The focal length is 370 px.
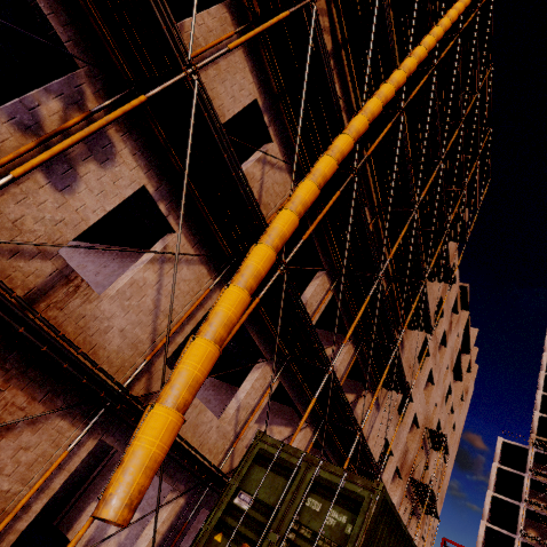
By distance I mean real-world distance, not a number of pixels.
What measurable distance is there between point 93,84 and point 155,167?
5.26 feet

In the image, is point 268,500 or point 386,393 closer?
point 268,500

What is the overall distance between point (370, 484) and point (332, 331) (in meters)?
11.5

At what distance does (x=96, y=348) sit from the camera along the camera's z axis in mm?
6908

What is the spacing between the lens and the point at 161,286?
25.8 ft

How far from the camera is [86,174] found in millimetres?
6530

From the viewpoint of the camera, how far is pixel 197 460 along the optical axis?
6.70 meters

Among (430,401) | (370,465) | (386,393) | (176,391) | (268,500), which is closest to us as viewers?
(176,391)

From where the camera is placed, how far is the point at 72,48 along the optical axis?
20.4 feet

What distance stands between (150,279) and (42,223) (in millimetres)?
2115

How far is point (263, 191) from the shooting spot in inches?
395

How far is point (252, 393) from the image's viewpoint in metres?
10.5

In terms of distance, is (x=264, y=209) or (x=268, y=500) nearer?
(x=268, y=500)

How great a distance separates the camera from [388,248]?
16840 mm

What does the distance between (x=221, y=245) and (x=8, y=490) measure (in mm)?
5928

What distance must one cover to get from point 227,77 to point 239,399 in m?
8.14

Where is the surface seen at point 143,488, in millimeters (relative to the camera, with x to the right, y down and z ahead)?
(-1345, 2255, 3827)

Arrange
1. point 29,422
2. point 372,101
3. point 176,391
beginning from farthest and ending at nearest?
point 372,101 → point 29,422 → point 176,391

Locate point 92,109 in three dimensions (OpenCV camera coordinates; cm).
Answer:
(-289, -262, 630)

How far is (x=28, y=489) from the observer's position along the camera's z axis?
622 centimetres

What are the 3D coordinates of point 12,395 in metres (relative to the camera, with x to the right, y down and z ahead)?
(-4.05, 1.92, 5.94)

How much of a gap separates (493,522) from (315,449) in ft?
187

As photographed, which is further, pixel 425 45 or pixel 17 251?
pixel 425 45
